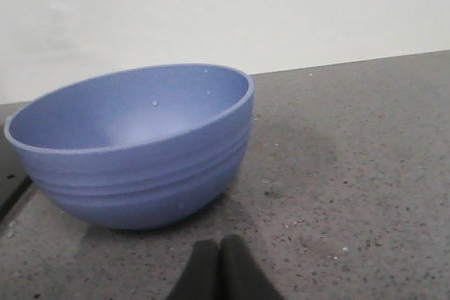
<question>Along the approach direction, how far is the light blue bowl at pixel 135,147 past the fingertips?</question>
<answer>Around 4.0 inches</answer>
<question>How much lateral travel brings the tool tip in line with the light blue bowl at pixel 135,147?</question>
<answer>1.5 inches to the left</answer>
